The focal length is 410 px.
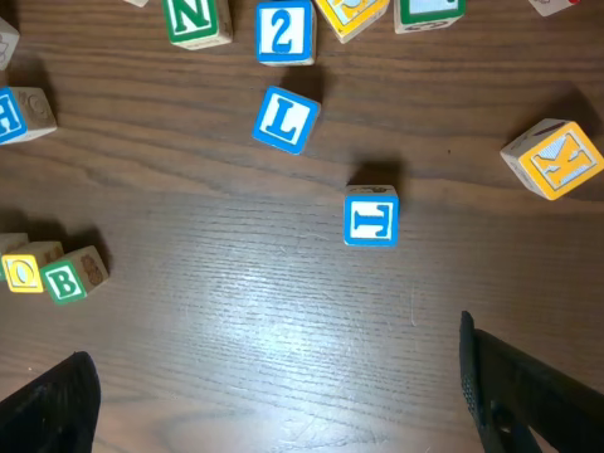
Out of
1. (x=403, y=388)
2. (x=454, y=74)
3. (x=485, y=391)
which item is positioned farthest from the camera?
(x=403, y=388)

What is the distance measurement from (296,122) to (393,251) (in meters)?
0.108

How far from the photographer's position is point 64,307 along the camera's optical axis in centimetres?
32.2

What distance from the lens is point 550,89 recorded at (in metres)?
0.237

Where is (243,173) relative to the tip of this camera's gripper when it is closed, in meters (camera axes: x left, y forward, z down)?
(0.031, 0.176, -0.070)

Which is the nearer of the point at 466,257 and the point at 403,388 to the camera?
the point at 466,257

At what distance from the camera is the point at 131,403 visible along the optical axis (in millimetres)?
343

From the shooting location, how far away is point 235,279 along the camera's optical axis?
0.295 m

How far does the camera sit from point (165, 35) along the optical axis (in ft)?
0.821

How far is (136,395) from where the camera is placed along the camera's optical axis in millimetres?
340

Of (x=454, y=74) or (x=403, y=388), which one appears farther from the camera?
(x=403, y=388)

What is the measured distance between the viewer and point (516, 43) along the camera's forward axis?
232 millimetres

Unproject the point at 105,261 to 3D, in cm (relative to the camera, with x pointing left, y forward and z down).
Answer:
(15.3, 30.4, 2.7)

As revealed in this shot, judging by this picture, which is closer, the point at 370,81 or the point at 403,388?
the point at 370,81

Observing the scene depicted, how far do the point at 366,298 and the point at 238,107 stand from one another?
0.507 ft

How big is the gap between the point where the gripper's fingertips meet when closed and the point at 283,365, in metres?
0.229

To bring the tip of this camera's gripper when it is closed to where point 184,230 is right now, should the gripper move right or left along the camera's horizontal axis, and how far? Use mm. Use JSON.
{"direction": "left", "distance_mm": 76}

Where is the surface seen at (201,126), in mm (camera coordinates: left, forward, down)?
(66, 265, -66)

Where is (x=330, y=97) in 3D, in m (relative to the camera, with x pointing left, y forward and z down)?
(-0.017, 0.251, -0.079)

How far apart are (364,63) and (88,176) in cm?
20.5

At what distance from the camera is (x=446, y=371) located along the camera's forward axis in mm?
296

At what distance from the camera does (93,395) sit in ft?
0.296

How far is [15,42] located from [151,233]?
160mm

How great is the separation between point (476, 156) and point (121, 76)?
0.757 feet

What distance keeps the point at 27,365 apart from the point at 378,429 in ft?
1.014

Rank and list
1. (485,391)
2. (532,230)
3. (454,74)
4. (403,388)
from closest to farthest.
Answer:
1. (485,391)
2. (454,74)
3. (532,230)
4. (403,388)

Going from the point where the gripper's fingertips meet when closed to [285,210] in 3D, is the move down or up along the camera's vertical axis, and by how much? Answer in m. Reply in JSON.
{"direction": "up", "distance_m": 0.045}
